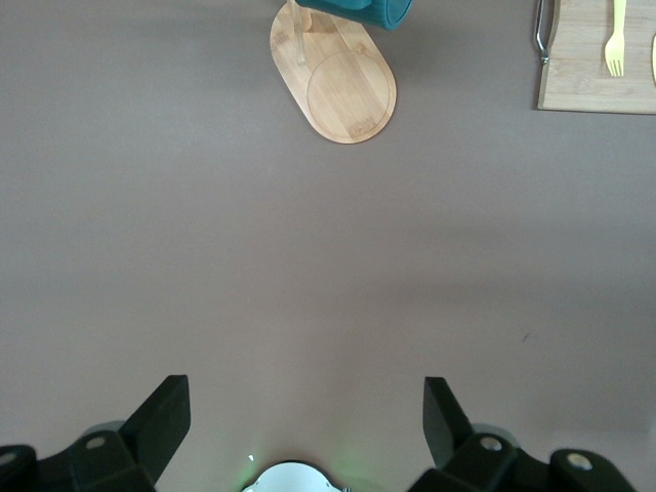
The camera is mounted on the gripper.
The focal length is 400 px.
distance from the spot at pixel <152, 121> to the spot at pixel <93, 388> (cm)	46.7
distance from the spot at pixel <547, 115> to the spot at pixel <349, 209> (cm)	32.5
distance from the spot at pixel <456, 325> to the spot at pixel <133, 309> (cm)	53.3
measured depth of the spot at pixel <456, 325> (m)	0.651
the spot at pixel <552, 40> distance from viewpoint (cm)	55.0
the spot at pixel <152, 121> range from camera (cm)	59.3
